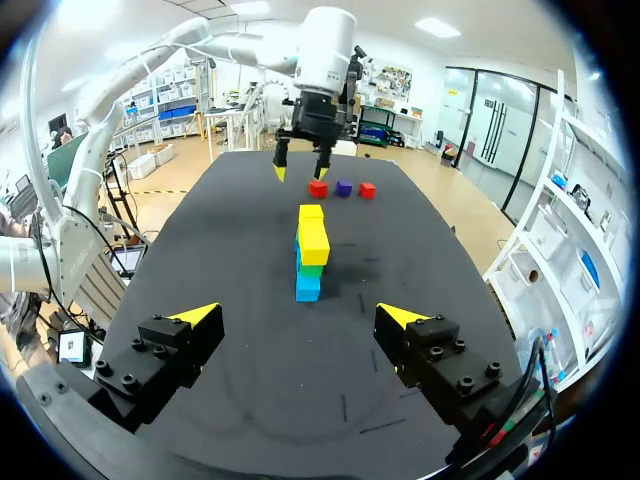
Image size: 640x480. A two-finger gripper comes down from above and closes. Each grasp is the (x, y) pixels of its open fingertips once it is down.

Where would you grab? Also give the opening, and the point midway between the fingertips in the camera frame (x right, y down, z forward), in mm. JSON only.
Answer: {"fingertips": [[290, 248], [330, 241]], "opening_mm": 58, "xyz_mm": [6, 16, 289]}

